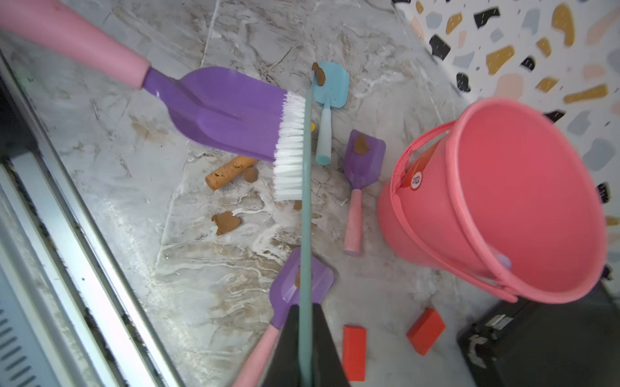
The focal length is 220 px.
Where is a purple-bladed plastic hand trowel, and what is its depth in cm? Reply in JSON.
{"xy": [362, 165], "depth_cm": 38.6}
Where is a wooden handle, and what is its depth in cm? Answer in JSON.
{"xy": [229, 171], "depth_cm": 30.5}
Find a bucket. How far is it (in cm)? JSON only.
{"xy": [491, 211], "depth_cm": 34.0}
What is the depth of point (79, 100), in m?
0.31
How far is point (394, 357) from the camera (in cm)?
32.7
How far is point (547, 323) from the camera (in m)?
0.33
